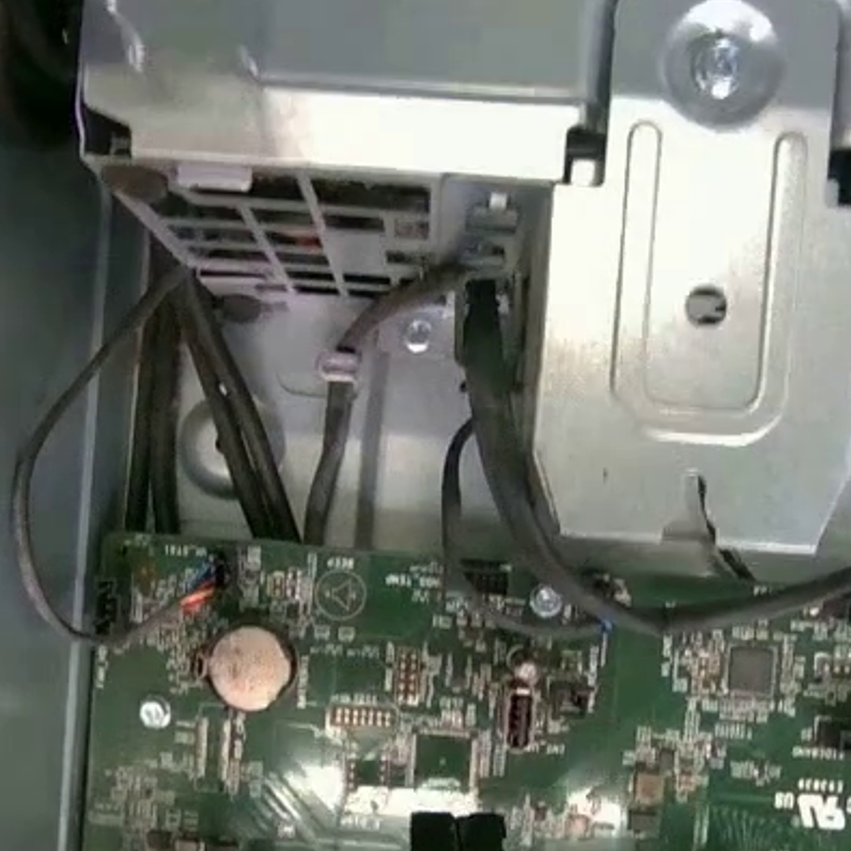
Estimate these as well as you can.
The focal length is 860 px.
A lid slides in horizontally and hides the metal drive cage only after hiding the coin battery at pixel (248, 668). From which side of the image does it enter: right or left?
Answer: left
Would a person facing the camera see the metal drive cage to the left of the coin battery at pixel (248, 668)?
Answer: yes
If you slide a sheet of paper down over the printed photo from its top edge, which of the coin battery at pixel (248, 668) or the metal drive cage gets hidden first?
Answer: the metal drive cage
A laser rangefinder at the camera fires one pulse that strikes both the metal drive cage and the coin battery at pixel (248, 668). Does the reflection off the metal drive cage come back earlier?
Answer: yes
